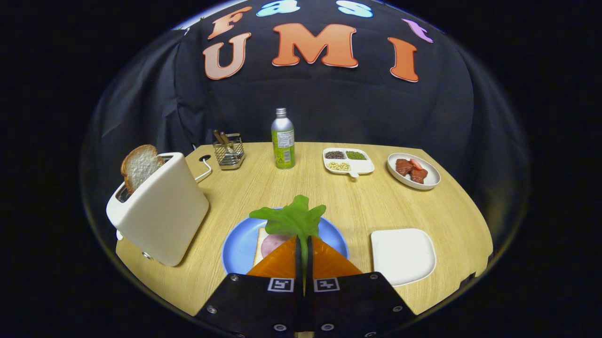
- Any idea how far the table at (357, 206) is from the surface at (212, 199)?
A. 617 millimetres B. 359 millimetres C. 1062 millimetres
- B
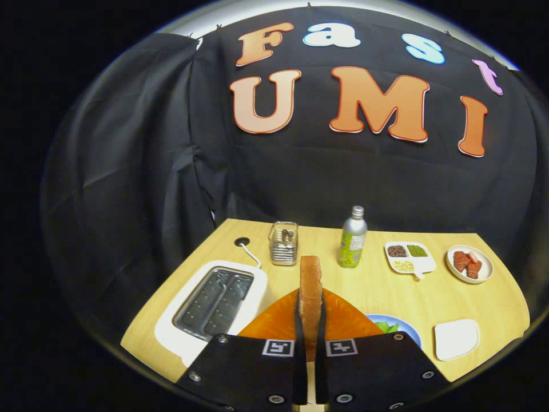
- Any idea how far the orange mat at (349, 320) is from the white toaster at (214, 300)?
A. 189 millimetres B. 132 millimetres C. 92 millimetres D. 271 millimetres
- A
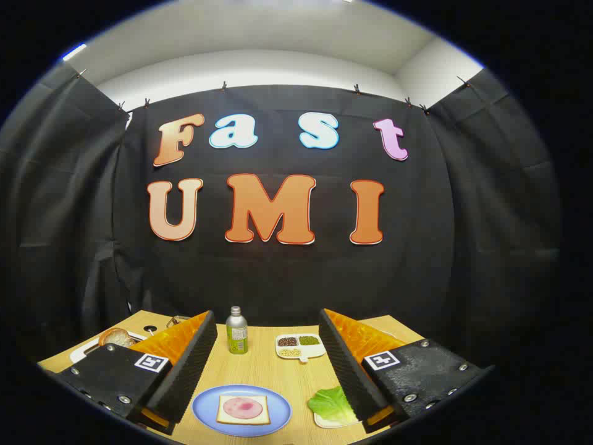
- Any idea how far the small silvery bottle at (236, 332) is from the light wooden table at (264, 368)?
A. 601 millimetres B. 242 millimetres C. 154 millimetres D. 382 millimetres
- C
